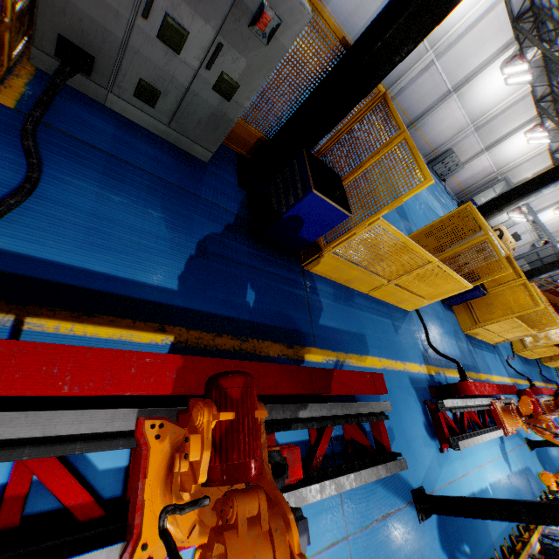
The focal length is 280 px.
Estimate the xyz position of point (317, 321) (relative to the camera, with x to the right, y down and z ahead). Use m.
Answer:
(0.60, 0.66, 4.38)

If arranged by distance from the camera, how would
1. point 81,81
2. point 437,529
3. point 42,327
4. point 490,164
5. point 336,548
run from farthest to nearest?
point 490,164 → point 437,529 → point 81,81 → point 336,548 → point 42,327

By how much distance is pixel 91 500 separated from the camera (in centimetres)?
175

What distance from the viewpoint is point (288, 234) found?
4164 mm

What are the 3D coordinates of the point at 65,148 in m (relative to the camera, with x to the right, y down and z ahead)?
(-2.16, -1.33, 2.83)

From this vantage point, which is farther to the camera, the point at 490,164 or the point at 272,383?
the point at 490,164

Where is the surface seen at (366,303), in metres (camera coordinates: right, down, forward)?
(1.79, 0.50, 5.76)

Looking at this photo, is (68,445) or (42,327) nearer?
(68,445)

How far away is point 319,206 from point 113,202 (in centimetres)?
241

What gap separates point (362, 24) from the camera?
1656cm

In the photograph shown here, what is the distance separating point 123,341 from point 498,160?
35.1 meters

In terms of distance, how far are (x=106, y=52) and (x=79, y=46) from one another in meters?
0.25

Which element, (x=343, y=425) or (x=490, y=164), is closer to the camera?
(x=343, y=425)

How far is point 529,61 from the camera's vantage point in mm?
19359

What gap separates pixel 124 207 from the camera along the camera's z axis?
298 cm

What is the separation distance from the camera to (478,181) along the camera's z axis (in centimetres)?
2889

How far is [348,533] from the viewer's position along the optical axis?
310cm

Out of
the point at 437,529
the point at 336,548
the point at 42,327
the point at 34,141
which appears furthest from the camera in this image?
the point at 437,529

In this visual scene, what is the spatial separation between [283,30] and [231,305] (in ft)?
9.91

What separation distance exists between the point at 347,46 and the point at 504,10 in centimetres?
2224

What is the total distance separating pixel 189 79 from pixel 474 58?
24.5 m

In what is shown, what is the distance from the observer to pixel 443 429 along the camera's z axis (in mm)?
5191

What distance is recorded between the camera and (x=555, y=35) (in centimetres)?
1541
